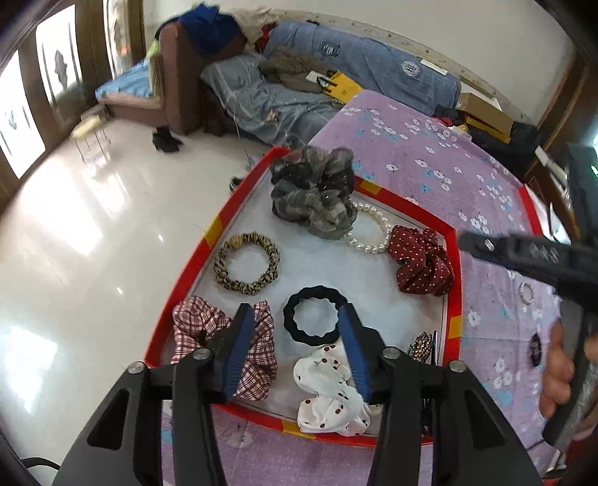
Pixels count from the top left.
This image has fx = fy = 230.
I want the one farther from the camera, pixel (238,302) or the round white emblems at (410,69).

the round white emblems at (410,69)

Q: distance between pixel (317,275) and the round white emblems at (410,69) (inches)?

64.4 inches

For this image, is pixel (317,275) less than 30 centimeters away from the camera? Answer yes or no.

yes

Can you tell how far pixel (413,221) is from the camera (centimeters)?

27.4 centimeters

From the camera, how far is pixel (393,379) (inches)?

2.4 inches

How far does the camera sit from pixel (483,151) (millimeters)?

479 millimeters

